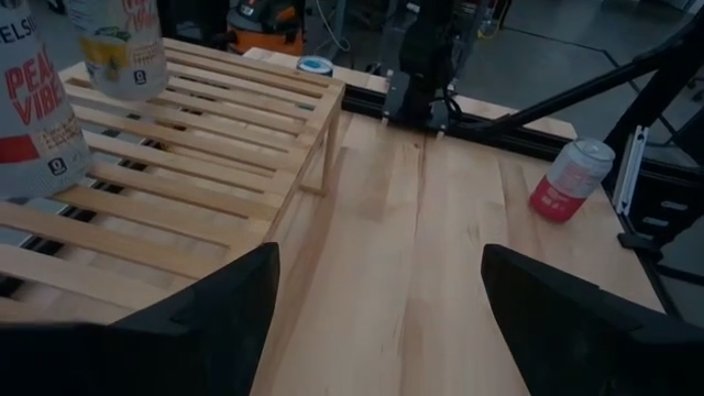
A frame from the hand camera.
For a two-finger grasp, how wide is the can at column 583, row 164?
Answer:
About 6.3 centimeters
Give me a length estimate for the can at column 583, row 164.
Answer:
About 12.8 centimeters
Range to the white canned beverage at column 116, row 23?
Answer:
About 24.2 centimeters
